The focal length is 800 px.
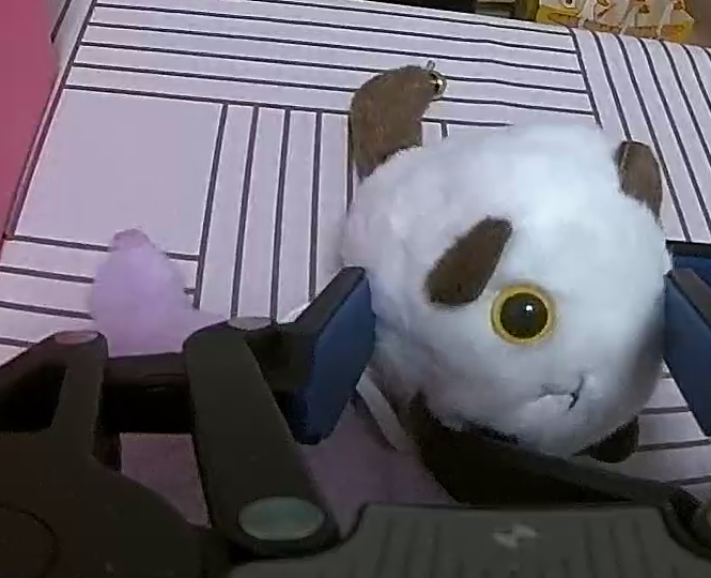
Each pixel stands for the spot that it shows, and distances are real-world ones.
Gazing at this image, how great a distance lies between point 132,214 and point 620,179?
0.133 meters

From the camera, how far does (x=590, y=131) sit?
0.512 ft

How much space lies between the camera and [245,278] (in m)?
0.211

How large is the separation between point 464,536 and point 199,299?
15.2cm

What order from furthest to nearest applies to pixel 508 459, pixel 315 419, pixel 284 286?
1. pixel 284 286
2. pixel 508 459
3. pixel 315 419

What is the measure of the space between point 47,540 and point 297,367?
0.057 meters

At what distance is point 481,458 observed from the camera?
0.144m

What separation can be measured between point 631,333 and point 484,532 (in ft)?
0.289

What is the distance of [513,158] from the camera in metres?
0.147

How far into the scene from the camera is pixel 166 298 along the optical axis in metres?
0.179

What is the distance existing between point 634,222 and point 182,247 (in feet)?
0.398

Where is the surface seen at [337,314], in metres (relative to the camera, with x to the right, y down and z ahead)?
(-0.003, 0.004, 0.134)

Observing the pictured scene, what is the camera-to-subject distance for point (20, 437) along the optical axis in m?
0.080

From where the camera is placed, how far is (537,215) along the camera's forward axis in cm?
14.0

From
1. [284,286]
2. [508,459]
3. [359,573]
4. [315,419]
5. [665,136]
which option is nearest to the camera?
[359,573]

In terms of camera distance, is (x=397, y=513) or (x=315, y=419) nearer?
(x=397, y=513)

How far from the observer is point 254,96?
0.248 meters

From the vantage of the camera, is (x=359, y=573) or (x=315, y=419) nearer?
(x=359, y=573)

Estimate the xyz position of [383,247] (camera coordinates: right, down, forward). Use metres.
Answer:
(0.005, -0.008, 0.153)

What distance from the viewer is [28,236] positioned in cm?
20.9

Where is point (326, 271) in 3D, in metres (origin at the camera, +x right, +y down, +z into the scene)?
(-0.008, -0.005, 0.215)

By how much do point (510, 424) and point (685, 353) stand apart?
0.034m
